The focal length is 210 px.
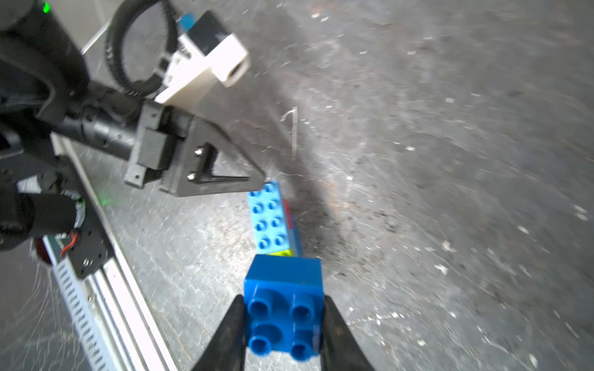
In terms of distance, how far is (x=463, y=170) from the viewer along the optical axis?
238mm

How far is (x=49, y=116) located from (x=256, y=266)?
0.193m

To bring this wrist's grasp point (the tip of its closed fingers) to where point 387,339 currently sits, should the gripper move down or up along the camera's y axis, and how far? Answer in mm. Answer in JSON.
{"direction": "down", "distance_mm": 115}

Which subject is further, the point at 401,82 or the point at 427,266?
the point at 401,82

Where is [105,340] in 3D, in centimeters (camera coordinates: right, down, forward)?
(-27.6, 22.0, 31.7)

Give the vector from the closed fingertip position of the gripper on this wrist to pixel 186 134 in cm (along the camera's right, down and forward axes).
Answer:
(-8.3, -9.1, 7.7)

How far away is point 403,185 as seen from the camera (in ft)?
0.820

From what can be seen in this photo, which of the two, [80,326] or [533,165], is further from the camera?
[80,326]

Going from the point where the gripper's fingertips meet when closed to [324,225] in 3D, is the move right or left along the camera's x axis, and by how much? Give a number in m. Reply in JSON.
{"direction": "right", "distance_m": 0.048}

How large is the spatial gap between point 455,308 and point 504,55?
0.274 meters

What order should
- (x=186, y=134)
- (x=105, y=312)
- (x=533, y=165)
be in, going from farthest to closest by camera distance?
(x=105, y=312) > (x=533, y=165) > (x=186, y=134)

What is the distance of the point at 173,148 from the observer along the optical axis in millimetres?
172

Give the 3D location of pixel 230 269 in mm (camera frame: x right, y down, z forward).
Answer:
(-78, 107, 287)

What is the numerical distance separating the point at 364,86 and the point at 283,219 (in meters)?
0.195

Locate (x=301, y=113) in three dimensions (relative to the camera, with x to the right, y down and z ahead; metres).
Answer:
(0.020, -0.092, 0.285)

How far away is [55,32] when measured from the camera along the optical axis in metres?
0.136

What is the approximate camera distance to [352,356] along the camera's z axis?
0.061 metres

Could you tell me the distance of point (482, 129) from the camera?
0.238m

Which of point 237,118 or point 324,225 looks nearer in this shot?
point 324,225

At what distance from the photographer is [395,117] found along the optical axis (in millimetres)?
259

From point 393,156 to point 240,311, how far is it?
24.3 centimetres

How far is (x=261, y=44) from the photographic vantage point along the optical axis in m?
0.307

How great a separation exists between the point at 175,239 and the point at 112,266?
0.400ft

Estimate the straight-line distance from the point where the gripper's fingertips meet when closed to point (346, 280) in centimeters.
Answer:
18.4

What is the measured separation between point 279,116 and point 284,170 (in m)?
0.073

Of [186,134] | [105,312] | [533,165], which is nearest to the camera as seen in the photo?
[186,134]

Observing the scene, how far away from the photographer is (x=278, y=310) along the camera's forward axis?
82mm
